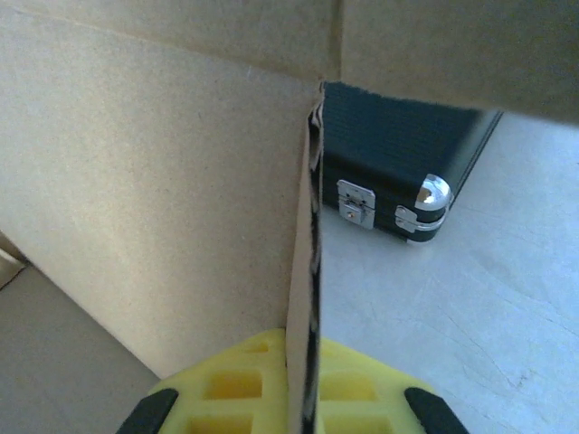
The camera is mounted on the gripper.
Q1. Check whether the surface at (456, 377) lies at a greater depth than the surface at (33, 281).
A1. no

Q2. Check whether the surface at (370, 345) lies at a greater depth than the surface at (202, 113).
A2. yes

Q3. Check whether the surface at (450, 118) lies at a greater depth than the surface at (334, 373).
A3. yes

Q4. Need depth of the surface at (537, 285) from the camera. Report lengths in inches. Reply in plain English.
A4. As far as I can tell, the surface at (537, 285) is 8.8 inches from the camera.

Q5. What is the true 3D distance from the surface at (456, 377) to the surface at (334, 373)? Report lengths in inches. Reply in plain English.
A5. The surface at (456, 377) and the surface at (334, 373) sit about 6.6 inches from each other.

